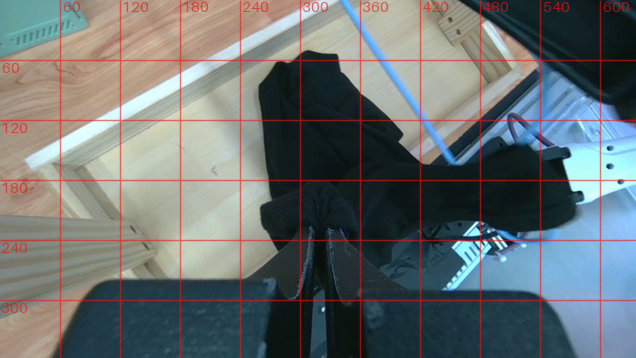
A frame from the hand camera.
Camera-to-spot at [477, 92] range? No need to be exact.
Around 49 centimeters
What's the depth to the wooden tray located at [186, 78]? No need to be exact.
Around 34 centimeters
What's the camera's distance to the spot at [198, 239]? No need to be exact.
Around 37 centimeters
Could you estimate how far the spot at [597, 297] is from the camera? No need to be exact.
Around 51 centimeters
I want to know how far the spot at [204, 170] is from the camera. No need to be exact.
Around 38 centimeters
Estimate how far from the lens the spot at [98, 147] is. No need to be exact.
Around 33 centimeters
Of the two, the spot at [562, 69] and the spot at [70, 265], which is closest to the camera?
The spot at [562, 69]
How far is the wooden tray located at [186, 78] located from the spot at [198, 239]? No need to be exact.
Around 18 centimeters
